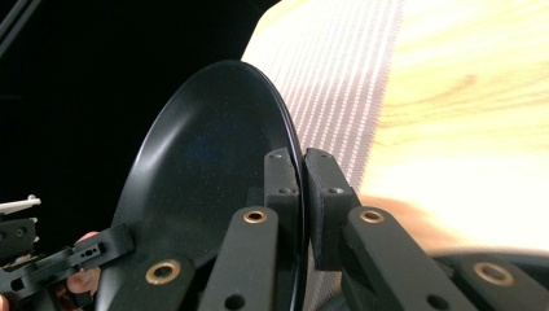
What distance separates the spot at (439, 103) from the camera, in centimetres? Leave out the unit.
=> 18.9
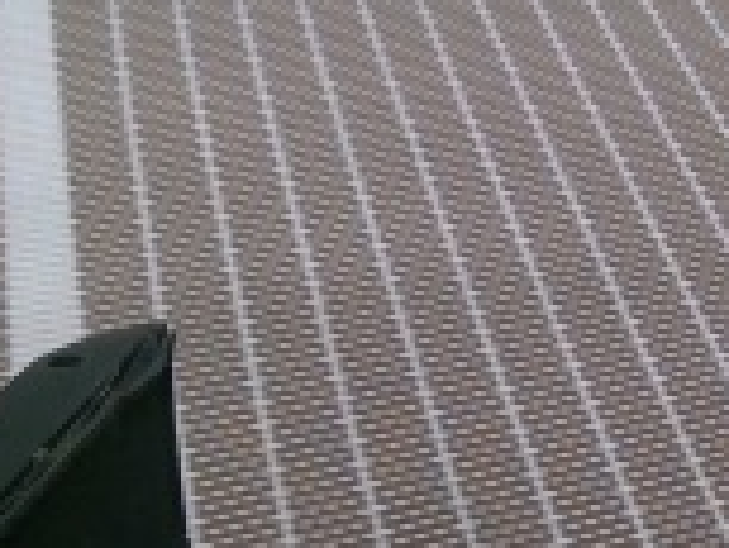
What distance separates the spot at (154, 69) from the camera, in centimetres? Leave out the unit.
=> 21.1
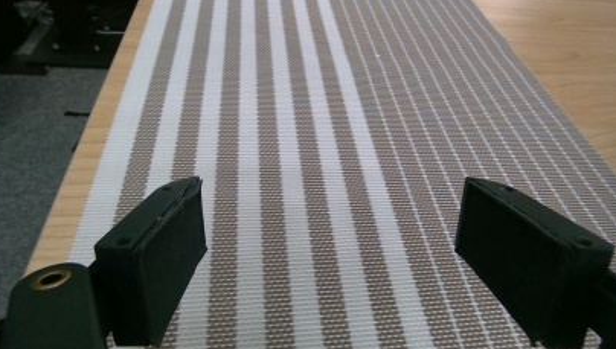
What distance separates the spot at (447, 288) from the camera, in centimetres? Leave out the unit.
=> 15.0
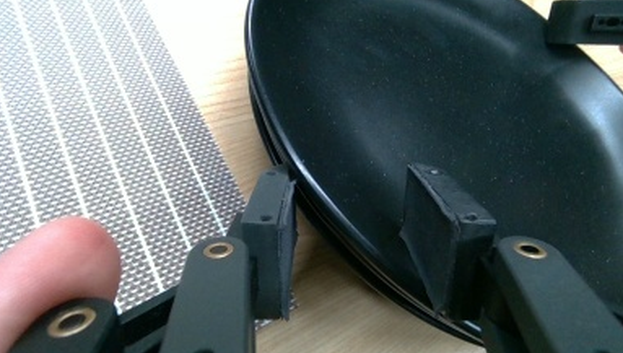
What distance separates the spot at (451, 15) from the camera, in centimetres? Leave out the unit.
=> 20.8
